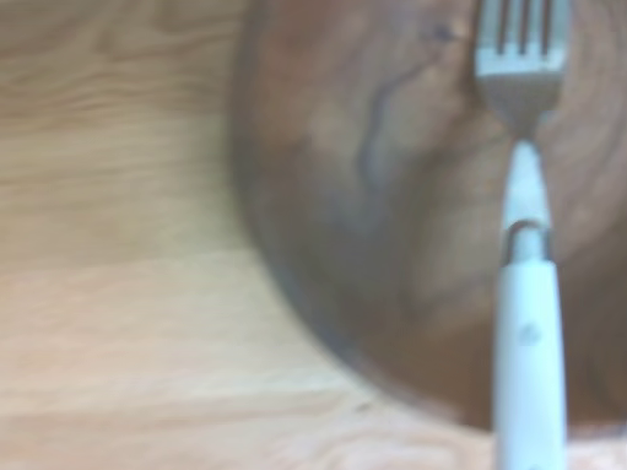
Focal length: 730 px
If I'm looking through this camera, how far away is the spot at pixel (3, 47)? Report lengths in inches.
~11.0 in.
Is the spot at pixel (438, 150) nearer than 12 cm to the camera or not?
No.
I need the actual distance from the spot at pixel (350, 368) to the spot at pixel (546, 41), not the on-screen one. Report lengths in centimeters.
~12.3 cm.
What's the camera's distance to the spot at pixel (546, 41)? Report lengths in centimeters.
~23.8 cm.
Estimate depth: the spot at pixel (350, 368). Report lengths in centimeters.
~20.2 cm.
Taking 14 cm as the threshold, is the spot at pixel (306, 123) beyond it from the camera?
Yes.
